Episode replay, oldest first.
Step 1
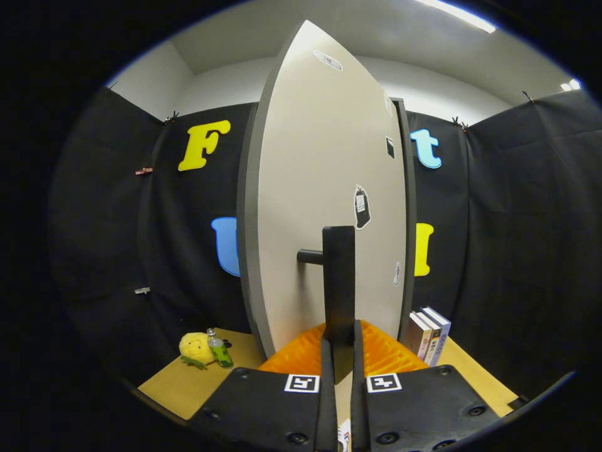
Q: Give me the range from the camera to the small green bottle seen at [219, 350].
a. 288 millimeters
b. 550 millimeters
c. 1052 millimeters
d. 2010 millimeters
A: b
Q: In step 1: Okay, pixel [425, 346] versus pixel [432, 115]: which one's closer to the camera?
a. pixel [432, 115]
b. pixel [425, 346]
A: b
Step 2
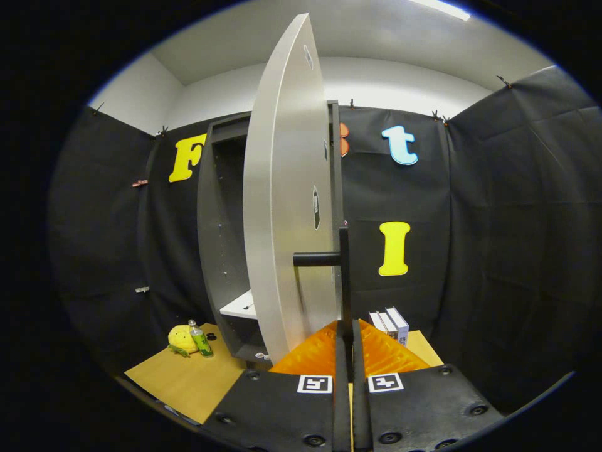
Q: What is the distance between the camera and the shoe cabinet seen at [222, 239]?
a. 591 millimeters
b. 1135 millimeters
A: a
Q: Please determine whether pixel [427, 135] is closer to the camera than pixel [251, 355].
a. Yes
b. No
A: b
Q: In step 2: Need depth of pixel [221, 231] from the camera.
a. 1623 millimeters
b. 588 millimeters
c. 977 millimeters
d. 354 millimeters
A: b
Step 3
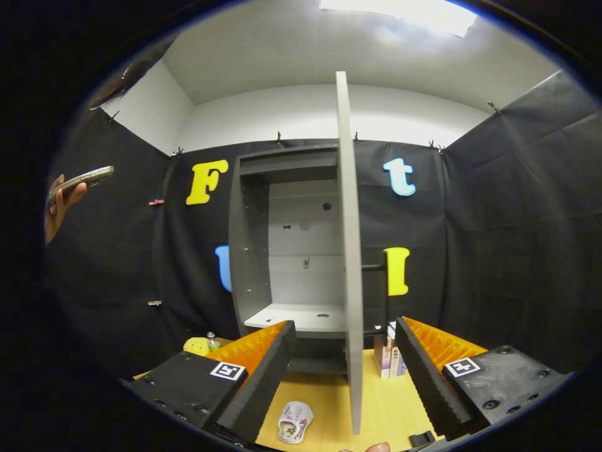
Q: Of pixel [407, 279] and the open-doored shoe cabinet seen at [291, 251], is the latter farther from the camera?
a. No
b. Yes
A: a
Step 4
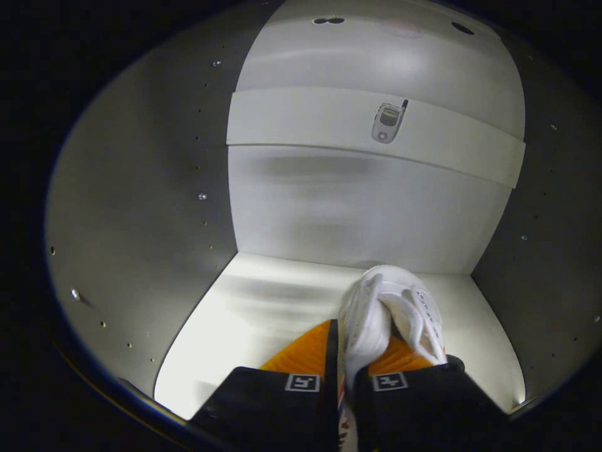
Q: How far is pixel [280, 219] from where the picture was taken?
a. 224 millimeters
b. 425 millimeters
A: a
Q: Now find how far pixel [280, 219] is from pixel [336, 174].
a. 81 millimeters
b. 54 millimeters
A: a
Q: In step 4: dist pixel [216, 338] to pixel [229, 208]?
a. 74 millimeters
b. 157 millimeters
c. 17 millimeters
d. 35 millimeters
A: b
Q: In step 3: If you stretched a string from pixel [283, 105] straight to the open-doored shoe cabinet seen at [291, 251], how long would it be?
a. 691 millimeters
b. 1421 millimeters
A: b
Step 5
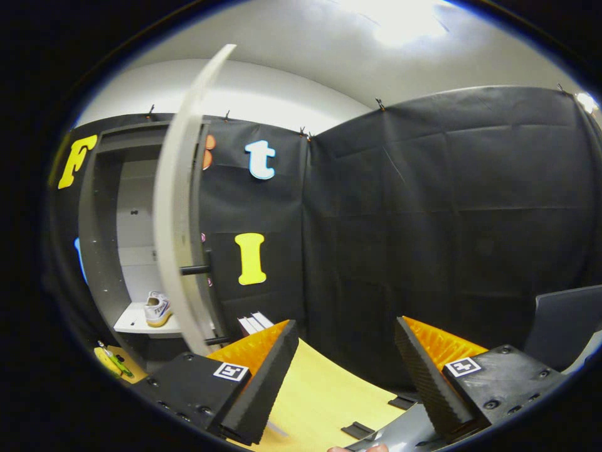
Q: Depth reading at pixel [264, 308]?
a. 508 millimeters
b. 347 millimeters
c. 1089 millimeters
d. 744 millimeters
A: c
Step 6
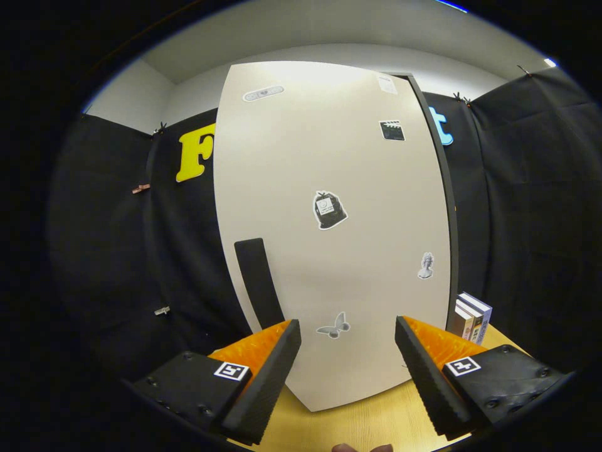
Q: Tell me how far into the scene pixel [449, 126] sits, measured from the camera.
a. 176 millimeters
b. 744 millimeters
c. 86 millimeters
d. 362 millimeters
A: b
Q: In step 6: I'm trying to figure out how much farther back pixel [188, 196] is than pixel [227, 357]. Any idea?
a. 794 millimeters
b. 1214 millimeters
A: a
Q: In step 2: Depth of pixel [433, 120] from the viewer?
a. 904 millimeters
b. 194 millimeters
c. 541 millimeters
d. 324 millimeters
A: a
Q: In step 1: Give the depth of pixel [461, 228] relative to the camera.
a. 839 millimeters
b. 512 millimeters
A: a
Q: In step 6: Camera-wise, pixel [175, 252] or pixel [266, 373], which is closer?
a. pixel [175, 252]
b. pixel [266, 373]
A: b
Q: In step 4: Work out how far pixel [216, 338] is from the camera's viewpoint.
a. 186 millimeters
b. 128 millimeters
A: b
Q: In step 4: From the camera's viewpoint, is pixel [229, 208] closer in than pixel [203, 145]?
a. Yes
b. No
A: b
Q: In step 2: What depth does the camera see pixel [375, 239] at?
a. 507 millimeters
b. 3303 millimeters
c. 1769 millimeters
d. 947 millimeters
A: d
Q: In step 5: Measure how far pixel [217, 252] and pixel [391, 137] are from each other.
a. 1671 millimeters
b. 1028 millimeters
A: b
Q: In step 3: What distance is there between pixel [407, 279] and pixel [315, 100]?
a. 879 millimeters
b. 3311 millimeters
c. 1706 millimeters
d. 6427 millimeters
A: c
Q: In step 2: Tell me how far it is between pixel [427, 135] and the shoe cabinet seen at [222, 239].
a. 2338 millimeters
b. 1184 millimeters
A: b
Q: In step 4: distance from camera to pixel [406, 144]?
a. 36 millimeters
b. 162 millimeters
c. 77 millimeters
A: b
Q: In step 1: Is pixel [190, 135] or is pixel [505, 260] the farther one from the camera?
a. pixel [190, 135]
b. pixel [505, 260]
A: a
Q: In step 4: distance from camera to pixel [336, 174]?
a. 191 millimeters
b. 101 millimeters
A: a
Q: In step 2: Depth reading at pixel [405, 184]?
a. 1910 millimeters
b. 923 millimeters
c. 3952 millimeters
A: b
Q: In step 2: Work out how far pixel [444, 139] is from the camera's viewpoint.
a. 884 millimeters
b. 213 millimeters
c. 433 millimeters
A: a
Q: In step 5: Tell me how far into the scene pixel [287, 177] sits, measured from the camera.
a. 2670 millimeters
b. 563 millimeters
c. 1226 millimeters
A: c
